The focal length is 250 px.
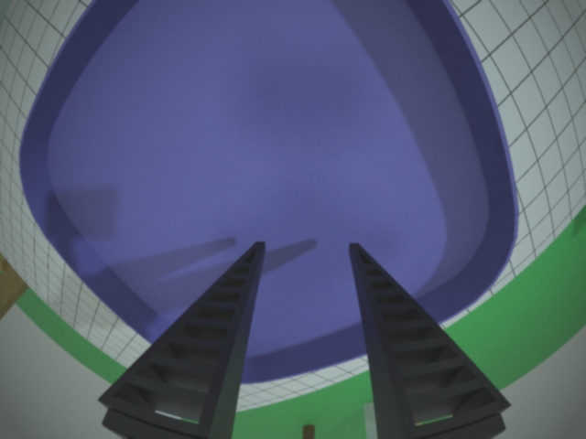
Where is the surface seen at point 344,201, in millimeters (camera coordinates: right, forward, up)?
(28, 135, 10)

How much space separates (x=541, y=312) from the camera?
1382mm

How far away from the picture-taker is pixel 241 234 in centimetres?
14.9

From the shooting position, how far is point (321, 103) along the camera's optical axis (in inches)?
4.39

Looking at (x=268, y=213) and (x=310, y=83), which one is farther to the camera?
(x=268, y=213)

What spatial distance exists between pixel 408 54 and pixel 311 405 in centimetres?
279.2

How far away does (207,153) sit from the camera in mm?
126

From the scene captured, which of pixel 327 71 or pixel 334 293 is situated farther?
pixel 334 293

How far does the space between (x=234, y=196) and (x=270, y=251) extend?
0.133 ft

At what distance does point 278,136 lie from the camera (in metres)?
0.121

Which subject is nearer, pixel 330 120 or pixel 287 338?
pixel 330 120

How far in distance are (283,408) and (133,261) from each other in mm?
2792

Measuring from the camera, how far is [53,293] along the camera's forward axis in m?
0.219

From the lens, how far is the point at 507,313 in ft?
4.453

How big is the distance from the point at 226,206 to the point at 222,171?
0.81 inches

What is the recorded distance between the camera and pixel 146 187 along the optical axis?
137 mm

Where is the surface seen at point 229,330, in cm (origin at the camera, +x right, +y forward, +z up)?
(-1.9, 7.1, -3.4)
